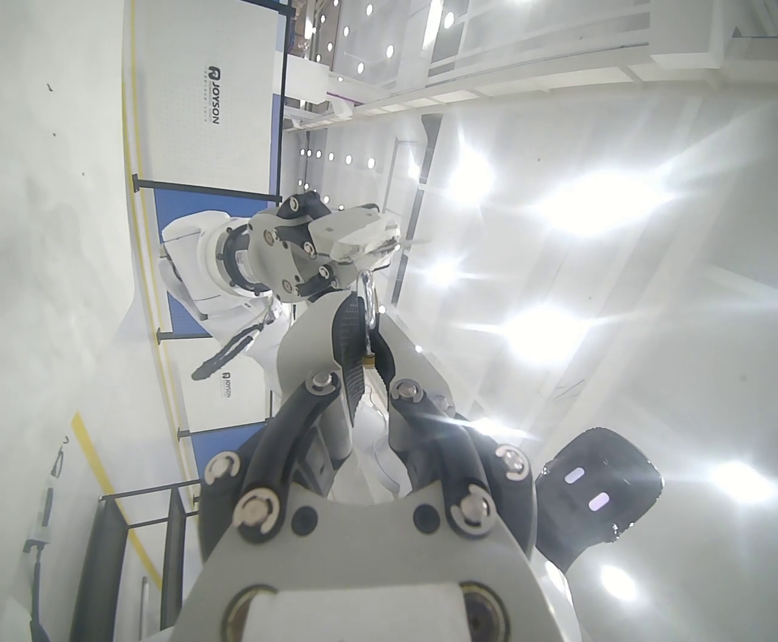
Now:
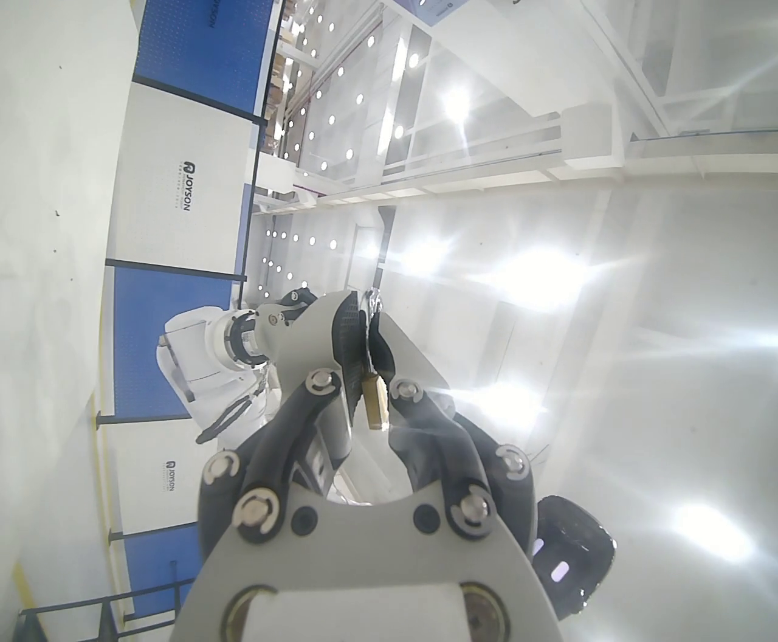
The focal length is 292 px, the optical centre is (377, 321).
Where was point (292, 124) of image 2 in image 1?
[323, 19]
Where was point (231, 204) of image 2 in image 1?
[260, 115]
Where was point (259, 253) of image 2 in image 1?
[295, 175]
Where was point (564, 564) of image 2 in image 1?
[604, 495]
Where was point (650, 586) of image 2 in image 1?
[666, 522]
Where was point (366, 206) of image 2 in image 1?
[408, 115]
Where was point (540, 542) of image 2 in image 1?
[580, 471]
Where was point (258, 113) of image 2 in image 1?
[284, 2]
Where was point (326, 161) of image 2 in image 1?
[363, 62]
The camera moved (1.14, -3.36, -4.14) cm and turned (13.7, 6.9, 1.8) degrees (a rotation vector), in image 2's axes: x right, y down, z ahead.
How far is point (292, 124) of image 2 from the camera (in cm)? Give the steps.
Same point in image 1: (323, 19)
Lens distortion: too large to triangulate
Depth ~ 645.8 cm
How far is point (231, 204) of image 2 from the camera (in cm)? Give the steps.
Same point in image 1: (260, 115)
Lens distortion: small
With the camera's turn undone = (260, 115) rotated by (-13.7, -6.9, -1.8) degrees = (230, 202)
Disparity in y = 202 - 204 = -2 px, too small to triangulate
Depth ~ 272.1 cm
